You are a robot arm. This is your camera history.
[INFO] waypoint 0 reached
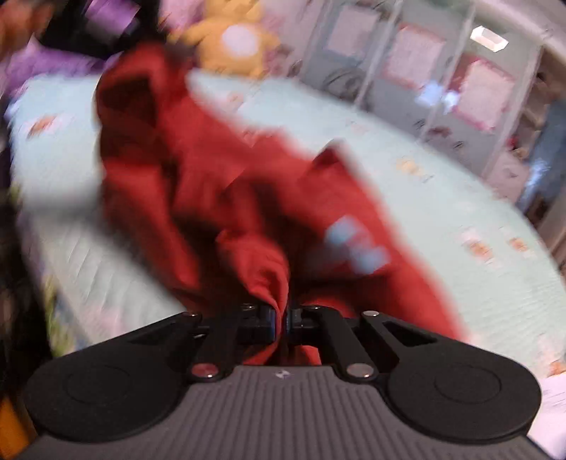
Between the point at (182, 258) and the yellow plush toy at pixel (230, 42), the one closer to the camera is the point at (182, 258).
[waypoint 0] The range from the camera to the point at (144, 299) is 16.7 centimeters.
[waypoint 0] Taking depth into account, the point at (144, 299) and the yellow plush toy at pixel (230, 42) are 136.4 centimeters apart.
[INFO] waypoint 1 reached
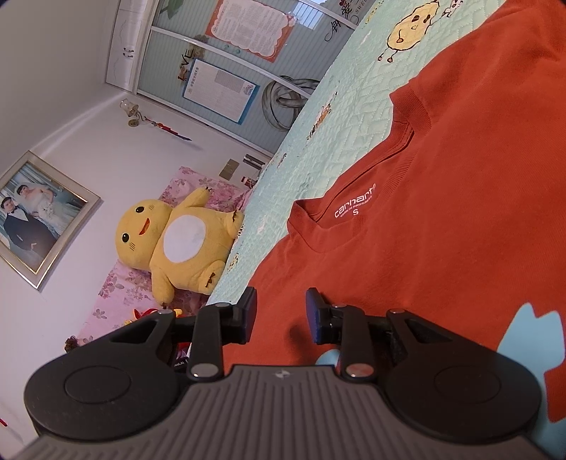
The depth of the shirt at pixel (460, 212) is 8.6 centimeters.
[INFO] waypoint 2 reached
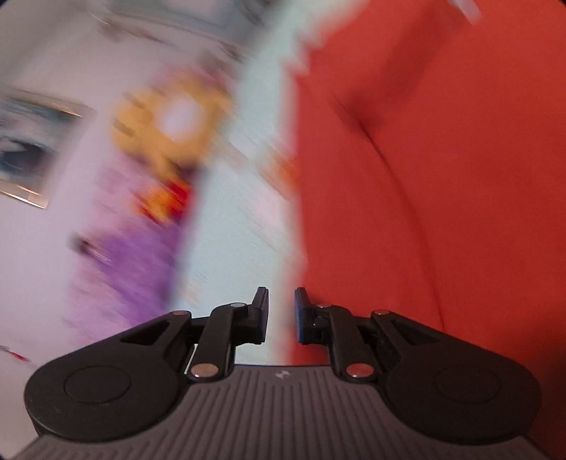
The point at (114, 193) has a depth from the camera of 111.1 centimeters.
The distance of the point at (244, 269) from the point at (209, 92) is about 114.3 centimeters.
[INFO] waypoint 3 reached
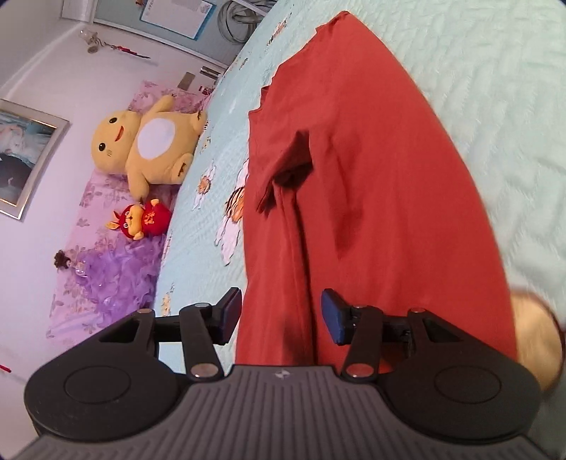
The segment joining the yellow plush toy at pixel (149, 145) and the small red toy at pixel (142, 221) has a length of 36.8 centimeters.
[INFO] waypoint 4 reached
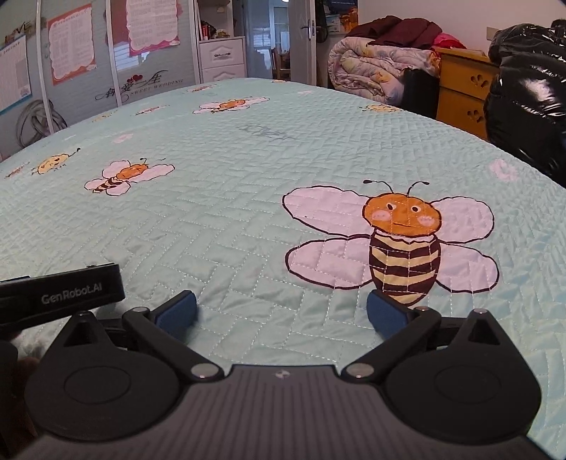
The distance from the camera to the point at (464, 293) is 13.1 centimeters.
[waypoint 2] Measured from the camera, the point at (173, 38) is 163.3 centimeters away.
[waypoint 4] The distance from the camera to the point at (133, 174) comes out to 29.1 centimeters.
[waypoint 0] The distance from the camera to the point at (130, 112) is 14.8 centimeters.
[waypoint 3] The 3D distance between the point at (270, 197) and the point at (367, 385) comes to 22.4 centimeters.
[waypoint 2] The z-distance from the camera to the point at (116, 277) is 97.5 centimeters.
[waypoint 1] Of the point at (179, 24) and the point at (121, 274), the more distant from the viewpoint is the point at (179, 24).
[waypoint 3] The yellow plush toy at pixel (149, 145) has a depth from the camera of 109.7 centimeters.
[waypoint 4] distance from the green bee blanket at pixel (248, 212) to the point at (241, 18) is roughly 342.1 centimeters
